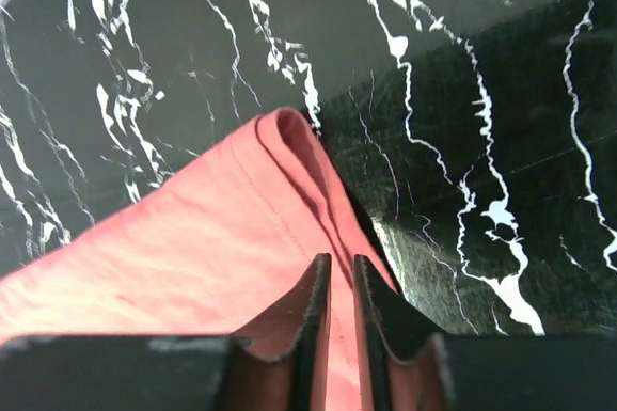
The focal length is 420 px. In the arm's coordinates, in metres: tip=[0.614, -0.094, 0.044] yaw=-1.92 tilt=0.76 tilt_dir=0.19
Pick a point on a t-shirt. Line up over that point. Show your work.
T-shirt: at (214, 258)
Where the gripper would land: (367, 243)
Error right in the image ≈ -0.080 m
Error up in the image ≈ -0.017 m
Image right, in the arm's axes = (cos(yaw), sin(yaw)) = (cos(-1.92), sin(-1.92)) = (-0.342, -0.940)
Image up, in the arm's axes = (-sin(yaw), cos(yaw)) = (0.940, -0.342)
Move = error right × image right + error up × image up = -0.080 × (-0.342, -0.940) + (-0.017) × (0.940, -0.342) = (0.011, 0.081) m
Goal = tip + move = (0.614, -0.094) + (0.011, 0.081) = (0.625, -0.013) m
Distance to move = √(0.011² + 0.081²) = 0.082 m
Already lined up (within 0.02 m)? 0.082 ≥ 0.02, so no
